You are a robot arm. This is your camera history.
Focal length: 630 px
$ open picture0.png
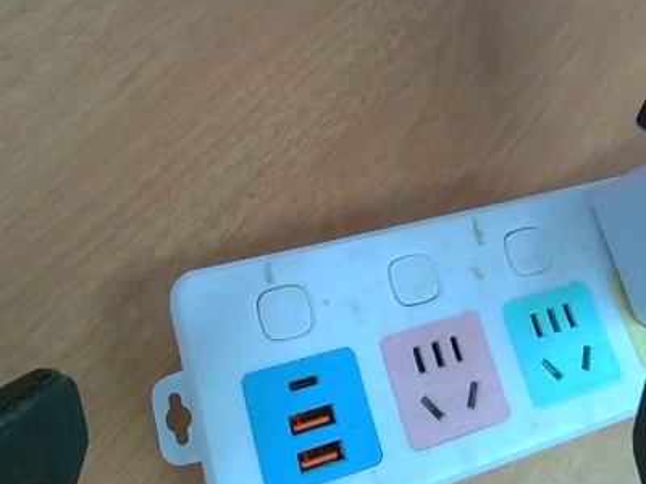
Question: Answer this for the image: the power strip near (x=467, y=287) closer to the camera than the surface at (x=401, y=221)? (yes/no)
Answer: Yes

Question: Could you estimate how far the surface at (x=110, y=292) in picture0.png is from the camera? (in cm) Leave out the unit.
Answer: 21.2

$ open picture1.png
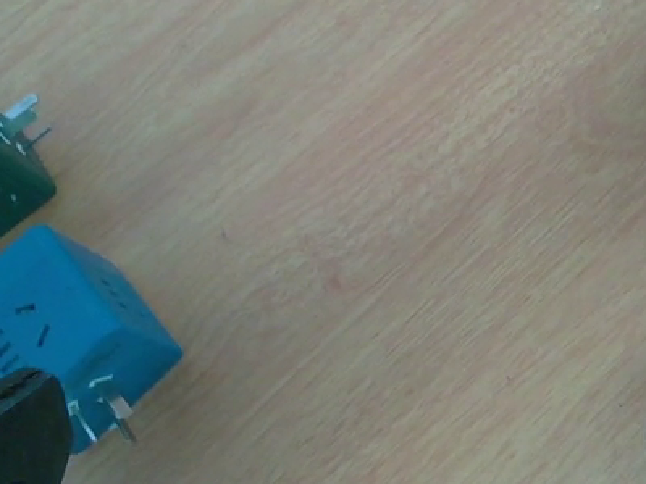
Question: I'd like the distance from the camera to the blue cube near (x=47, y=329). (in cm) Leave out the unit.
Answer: 23.0

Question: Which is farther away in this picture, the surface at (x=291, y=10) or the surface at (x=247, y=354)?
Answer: surface at (x=291, y=10)

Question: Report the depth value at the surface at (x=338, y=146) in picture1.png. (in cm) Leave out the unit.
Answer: 29.7

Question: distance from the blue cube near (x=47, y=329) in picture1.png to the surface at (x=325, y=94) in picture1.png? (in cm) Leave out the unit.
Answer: 16.2

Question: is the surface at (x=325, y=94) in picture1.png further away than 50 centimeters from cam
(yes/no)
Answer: No

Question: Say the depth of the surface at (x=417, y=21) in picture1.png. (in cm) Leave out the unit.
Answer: 31.0

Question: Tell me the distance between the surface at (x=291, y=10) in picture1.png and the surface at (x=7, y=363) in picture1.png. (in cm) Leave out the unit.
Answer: 21.5

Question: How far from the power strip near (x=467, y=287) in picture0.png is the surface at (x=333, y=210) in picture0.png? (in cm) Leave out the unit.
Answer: 5.9

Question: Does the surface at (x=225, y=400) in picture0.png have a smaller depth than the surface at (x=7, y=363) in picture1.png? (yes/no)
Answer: Yes

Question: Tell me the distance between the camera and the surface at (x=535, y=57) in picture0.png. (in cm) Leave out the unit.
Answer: 26.8

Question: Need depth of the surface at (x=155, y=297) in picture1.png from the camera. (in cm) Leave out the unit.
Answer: 29.2

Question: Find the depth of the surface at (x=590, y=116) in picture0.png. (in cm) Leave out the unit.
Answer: 26.4

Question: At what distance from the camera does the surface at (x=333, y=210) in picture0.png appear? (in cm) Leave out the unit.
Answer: 23.3

